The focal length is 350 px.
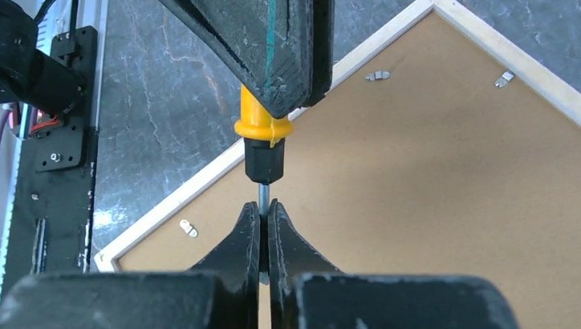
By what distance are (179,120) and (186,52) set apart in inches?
3.50

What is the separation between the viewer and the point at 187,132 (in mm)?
384

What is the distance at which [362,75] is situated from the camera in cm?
34.4

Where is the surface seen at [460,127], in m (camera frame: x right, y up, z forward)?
(0.147, 0.032, 0.310)

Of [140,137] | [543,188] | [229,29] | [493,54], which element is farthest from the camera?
[140,137]

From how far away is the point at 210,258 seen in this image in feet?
0.281

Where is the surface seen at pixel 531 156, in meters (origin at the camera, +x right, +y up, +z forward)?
(0.195, 0.007, 0.292)

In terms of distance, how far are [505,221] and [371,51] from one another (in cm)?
18.8

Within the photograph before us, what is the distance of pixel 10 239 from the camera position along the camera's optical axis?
1.294ft

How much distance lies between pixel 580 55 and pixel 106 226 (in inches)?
19.24

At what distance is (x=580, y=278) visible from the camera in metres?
0.264

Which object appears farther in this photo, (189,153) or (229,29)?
(189,153)

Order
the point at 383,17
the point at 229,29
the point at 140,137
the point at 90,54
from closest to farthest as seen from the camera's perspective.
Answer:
the point at 229,29 → the point at 383,17 → the point at 140,137 → the point at 90,54

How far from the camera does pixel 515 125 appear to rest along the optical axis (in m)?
0.301

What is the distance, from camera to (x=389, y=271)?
0.290 meters

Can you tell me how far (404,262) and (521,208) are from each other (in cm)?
10.0

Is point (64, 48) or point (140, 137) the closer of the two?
point (140, 137)

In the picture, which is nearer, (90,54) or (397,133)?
(397,133)

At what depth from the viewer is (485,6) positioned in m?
0.346

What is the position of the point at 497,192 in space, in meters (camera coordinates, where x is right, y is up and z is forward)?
(0.167, -0.023, 0.290)

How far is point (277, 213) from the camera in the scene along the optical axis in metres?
0.125

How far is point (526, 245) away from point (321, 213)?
16.0 cm
